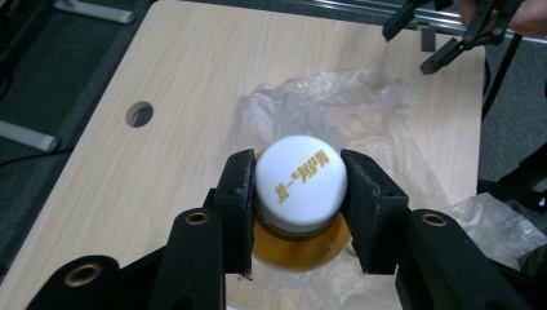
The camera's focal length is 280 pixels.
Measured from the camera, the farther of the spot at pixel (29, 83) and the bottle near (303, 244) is the spot at pixel (29, 83).
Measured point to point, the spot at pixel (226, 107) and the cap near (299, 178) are 38.1 cm apart.
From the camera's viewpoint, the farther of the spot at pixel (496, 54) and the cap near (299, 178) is the spot at pixel (496, 54).
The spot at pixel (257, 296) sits 35.4 cm from the camera.
